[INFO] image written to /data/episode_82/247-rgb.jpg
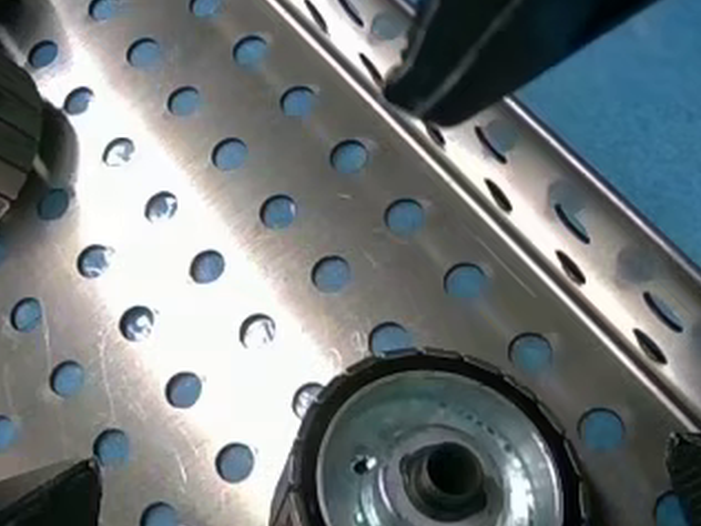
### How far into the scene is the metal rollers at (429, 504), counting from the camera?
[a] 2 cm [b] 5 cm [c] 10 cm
c

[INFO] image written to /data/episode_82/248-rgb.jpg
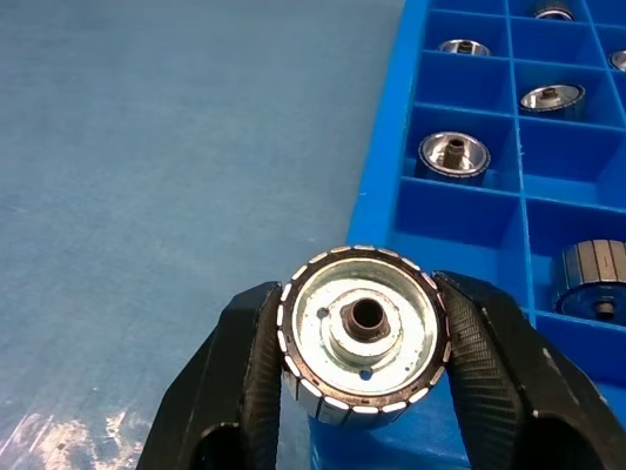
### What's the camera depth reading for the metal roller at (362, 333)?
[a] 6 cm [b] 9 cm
b

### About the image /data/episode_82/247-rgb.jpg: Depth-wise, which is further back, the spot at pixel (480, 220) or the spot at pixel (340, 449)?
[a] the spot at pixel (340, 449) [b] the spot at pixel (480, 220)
b

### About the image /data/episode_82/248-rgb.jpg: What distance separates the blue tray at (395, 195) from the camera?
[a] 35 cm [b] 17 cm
b

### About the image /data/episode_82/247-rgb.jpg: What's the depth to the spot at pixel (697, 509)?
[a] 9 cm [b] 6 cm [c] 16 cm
a

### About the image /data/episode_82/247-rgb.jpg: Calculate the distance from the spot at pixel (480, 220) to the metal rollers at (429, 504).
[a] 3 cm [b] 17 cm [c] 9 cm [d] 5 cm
d

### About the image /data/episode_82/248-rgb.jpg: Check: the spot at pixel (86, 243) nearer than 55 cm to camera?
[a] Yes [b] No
a

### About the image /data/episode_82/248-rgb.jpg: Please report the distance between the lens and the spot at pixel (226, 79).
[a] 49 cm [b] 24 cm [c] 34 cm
c

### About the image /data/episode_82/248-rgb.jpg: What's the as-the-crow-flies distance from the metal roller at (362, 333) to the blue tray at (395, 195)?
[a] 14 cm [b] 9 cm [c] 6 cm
b

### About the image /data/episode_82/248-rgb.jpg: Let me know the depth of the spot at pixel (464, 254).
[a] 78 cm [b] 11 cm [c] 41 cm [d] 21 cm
d

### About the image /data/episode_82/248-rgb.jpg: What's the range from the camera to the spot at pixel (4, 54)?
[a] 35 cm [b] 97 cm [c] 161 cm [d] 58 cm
a

